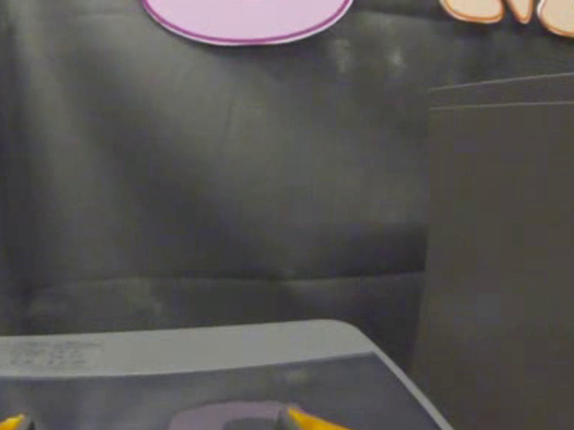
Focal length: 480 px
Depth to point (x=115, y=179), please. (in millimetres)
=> 403 millimetres
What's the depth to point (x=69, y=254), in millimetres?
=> 398 millimetres
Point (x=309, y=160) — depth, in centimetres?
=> 44.2 centimetres
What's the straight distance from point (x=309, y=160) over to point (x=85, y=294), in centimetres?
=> 24.9 centimetres
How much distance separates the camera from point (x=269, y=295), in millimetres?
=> 449 millimetres
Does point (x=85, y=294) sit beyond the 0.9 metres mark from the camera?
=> nope
